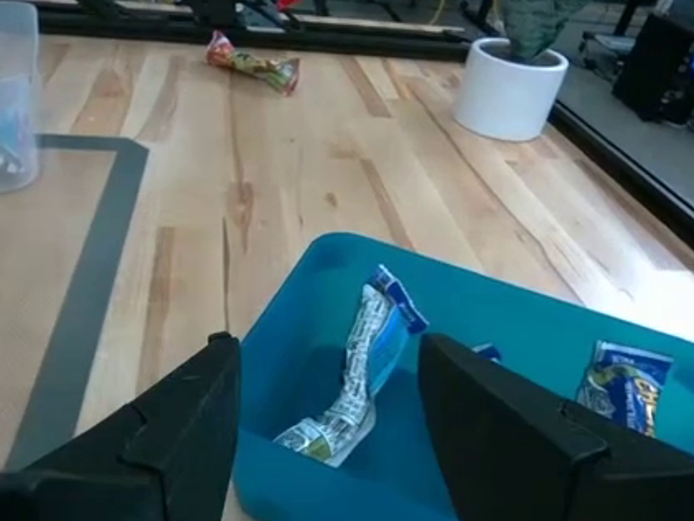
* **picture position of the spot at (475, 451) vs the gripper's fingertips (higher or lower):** lower
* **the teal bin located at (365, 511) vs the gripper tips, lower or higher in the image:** lower
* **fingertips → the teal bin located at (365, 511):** 9.1 centimeters
